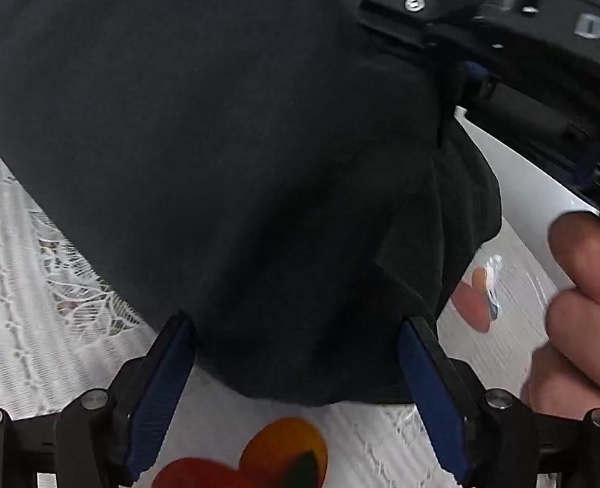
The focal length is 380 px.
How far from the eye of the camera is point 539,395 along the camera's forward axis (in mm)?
102

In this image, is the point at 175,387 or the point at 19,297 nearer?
the point at 175,387

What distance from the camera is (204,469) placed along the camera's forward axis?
0.432 feet

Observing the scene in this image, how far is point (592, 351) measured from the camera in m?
0.085

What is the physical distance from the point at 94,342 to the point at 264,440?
0.274ft

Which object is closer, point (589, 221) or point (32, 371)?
point (589, 221)

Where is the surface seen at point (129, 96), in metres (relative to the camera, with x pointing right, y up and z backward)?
(-0.060, 0.051, -0.118)

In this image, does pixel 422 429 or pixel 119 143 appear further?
pixel 422 429

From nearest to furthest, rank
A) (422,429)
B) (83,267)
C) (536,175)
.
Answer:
(83,267) < (422,429) < (536,175)

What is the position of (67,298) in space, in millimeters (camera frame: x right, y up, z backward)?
(-99, -25, -141)

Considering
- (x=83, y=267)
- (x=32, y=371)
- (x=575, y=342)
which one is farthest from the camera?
(x=83, y=267)

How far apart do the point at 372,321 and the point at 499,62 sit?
8.7 cm

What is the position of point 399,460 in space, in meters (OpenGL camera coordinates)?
(0.052, -0.115, -0.175)

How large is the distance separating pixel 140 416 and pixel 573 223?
0.428 feet

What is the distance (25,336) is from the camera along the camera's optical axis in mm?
121

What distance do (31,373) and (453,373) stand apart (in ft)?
0.475

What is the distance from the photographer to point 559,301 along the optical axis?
10.1cm

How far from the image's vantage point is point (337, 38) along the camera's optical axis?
0.106 metres

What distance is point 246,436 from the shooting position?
0.150m

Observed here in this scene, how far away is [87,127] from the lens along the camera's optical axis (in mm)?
122

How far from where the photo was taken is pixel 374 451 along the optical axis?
17.3cm

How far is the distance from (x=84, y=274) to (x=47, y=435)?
0.102 m

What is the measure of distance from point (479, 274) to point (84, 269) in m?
0.323
